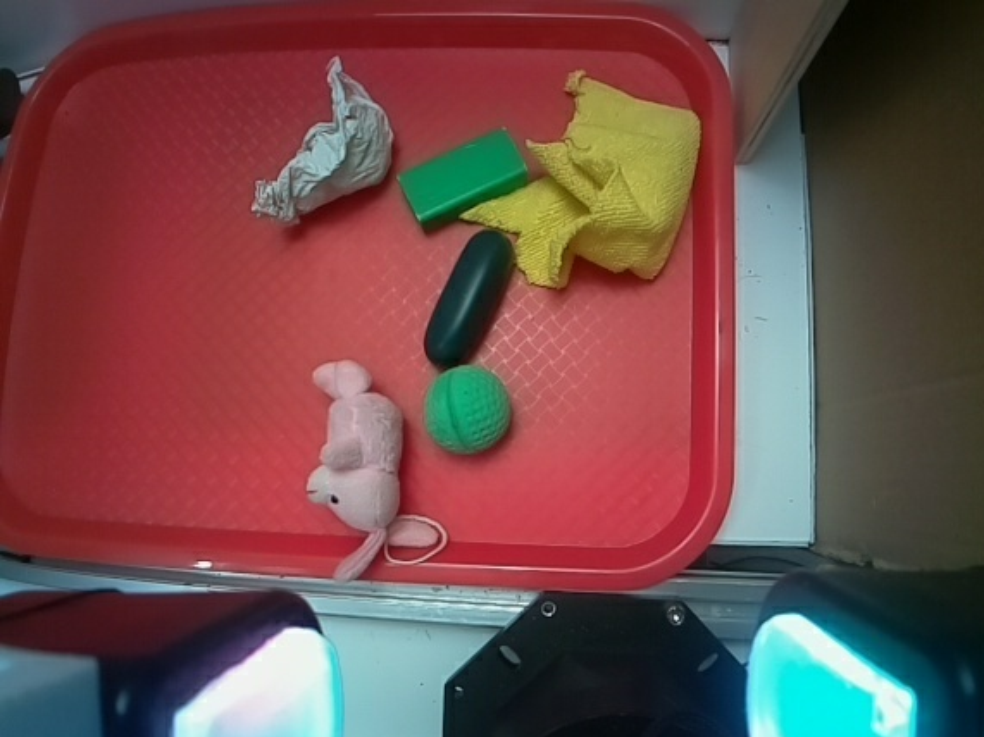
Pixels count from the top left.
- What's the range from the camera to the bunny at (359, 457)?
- 0.256 m
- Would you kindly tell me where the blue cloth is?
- The cloth is yellow, on the tray's right side.
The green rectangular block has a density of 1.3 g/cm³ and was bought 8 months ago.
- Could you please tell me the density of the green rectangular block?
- The green rectangular block has a density of 1.3 g/cm³.
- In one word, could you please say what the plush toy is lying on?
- Tray
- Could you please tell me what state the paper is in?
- Crumpled up
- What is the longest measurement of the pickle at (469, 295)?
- 0.074 m
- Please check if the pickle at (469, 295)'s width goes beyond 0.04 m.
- no
